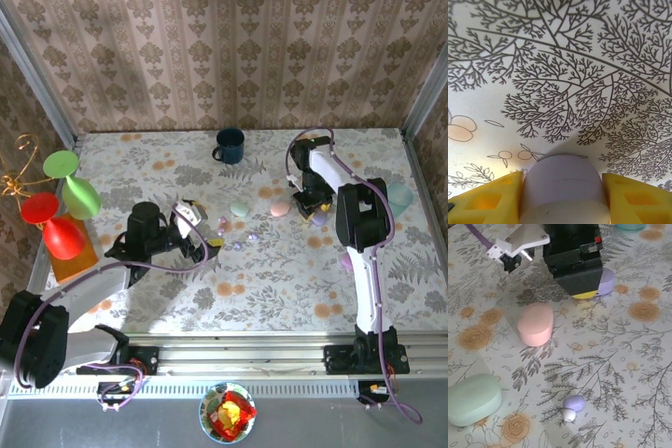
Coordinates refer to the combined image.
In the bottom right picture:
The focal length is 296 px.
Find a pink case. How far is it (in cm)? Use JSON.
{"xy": [536, 323], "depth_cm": 34.7}
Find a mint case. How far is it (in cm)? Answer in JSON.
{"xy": [471, 399], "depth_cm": 27.7}
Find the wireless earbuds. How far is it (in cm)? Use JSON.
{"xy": [573, 406], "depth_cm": 28.1}
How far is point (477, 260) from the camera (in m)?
0.516
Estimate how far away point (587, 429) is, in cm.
27.4
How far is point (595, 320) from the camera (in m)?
0.381
